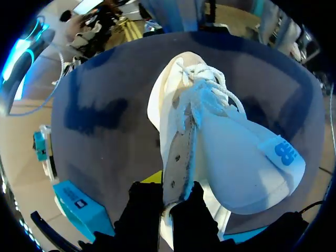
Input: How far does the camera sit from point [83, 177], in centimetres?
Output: approx. 36.3 centimetres
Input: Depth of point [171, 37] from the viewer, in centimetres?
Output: approx. 23.8 centimetres
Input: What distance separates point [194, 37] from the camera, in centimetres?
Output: approx. 22.1 centimetres
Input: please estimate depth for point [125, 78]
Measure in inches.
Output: approx. 11.0 inches
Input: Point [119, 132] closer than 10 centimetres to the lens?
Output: no
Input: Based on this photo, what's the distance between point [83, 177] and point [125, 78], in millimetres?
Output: approx. 456 millimetres
